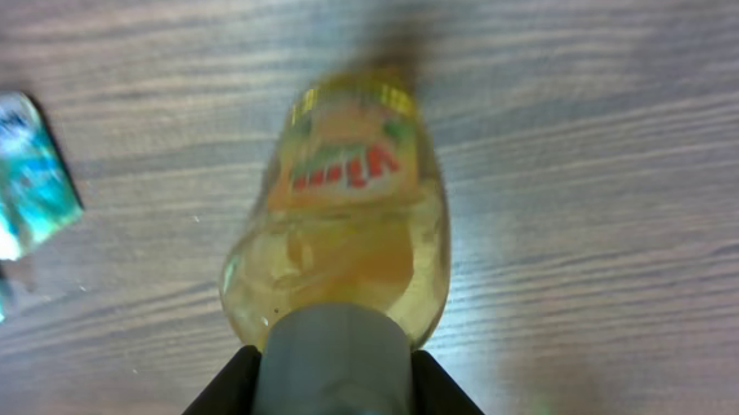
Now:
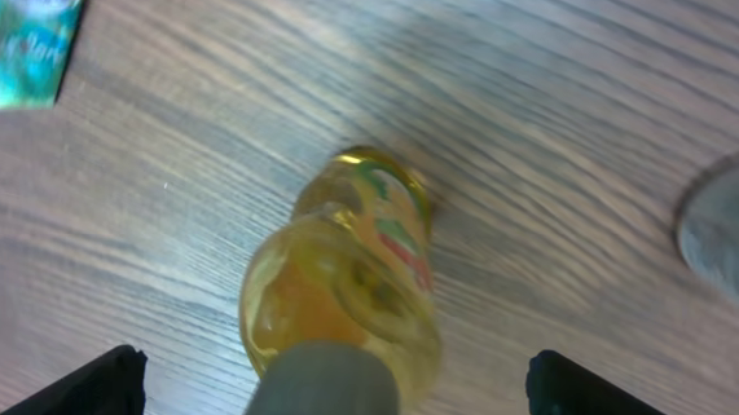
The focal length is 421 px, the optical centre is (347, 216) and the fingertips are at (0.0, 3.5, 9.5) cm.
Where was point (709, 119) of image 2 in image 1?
out of view
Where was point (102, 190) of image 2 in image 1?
[159, 253]
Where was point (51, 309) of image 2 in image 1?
[193, 364]
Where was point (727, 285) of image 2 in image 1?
out of view
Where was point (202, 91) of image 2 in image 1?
[166, 125]
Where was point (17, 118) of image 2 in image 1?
[69, 236]
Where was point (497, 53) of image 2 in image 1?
out of view
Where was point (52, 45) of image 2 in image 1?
[44, 167]
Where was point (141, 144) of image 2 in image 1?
[157, 198]
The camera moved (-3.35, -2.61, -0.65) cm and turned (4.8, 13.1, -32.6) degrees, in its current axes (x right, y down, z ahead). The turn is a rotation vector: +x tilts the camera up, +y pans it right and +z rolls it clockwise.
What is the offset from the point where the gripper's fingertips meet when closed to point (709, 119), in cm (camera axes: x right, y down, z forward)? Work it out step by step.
Same point in image 1: out of view, so can't triangulate
Estimated depth ≈ 18.5 cm
Right of the camera ≈ 16.2 cm
Down from the camera ≈ -4.3 cm
Offset = (right, down, depth) - fingertips = (16.2, -4.3, 18.5) - (0.0, 3.5, 9.5) = (16.2, -7.8, 9.0) cm
Between the fingers? no
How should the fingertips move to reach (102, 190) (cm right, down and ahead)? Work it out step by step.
Same point in image 1: (159, 253)
Lens distortion: small
Corrected for the turn = (159, 253) rotated by (-4.8, -13.1, 32.6) degrees = (34, 142)
Parallax in x = 34 - 102 = -68 px
Pixels from centre = 34 - 347 = -313 px
Depth = (focal length × move right - pixels from centre × move ahead) / parallax = (421 × (-3.35) - (-313) × (-0.65)) / (-68) = (-1410.35 - 203.45) / (-68) = -1613.8 / (-68) = 23.7 cm
Right of the camera = (x - centre x) × depth / focal length = (102 - 347) × 23.7 / 421 = -13.8 cm
Down from the camera = (y - centre y) × depth / focal length = (190 - 216) × 23.7 / 421 = -1.5 cm
Offset = (right, down, depth) - fingertips = (-13.8, -1.5, 23.7) - (0.0, 3.5, 9.5) = (-13.8, -5.0, 14.2) cm
Between the fingers? no
